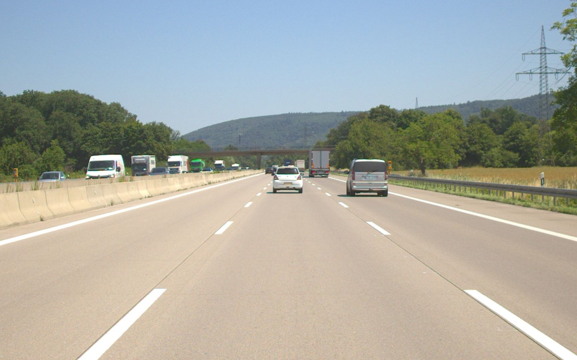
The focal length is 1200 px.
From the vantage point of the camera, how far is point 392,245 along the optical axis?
22536 millimetres

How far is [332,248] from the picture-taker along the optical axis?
21.8 metres

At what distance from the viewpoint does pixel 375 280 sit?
1576 centimetres

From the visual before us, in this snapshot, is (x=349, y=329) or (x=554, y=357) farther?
(x=349, y=329)

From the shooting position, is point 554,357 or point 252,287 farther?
point 252,287

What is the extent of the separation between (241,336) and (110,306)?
2.78 m

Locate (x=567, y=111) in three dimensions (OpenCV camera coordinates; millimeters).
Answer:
(17716, -4354, 75887)

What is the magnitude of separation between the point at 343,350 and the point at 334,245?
1256 centimetres

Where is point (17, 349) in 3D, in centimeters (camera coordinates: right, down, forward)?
(-222, 138, 984)

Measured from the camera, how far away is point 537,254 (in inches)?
803

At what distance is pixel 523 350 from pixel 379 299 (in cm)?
388

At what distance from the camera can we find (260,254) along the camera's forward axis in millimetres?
20215

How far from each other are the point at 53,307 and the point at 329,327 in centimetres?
320

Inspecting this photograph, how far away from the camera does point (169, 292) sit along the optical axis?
47.2 feet

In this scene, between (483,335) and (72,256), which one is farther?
(72,256)

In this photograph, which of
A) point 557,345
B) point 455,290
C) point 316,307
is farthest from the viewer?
point 455,290

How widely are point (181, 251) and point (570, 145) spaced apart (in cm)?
6069

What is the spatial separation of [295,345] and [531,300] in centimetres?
438

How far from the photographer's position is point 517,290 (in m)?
14.6

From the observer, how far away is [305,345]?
1014 centimetres

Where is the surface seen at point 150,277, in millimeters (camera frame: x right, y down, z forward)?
(-1847, 1299, 15991)

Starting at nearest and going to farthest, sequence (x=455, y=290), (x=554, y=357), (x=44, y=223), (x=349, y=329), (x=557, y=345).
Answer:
(x=554, y=357)
(x=557, y=345)
(x=349, y=329)
(x=455, y=290)
(x=44, y=223)

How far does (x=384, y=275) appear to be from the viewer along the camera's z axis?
16.6m
